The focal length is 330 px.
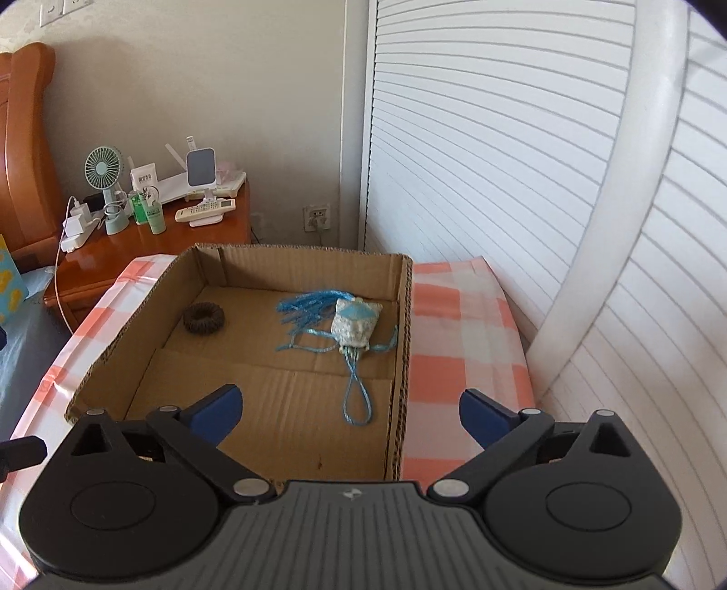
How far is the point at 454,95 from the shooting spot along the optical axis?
432 mm

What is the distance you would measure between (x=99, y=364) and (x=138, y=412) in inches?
2.44

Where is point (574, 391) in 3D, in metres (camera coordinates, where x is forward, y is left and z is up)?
(0.281, -0.226, -0.081)

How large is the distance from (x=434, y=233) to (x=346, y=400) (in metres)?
0.427

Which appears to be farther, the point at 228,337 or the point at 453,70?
the point at 453,70

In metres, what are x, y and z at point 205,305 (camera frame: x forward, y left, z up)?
(0.349, 0.160, 0.007)

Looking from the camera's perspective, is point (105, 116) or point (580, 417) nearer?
point (580, 417)

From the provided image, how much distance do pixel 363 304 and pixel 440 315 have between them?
0.319ft

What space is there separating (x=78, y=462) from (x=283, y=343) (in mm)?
282

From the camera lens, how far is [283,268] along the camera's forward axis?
37.0cm

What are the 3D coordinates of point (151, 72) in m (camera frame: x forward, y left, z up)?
(0.588, 0.509, 0.611)

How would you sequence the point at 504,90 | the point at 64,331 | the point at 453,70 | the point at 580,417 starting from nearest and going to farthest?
the point at 580,417
the point at 504,90
the point at 453,70
the point at 64,331

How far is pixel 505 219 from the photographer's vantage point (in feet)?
1.322

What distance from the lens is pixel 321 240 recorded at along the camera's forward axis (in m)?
1.089

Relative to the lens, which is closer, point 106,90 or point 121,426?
point 121,426

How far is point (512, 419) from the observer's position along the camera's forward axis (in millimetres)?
91

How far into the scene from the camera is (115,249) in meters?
0.594

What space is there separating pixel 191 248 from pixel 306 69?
66.9 centimetres

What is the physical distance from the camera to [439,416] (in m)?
0.284

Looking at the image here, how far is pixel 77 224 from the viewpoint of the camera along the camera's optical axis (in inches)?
22.86

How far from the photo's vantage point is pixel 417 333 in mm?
357

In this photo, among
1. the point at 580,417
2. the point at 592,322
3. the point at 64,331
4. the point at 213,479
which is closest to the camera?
the point at 213,479

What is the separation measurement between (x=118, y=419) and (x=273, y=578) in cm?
29.8
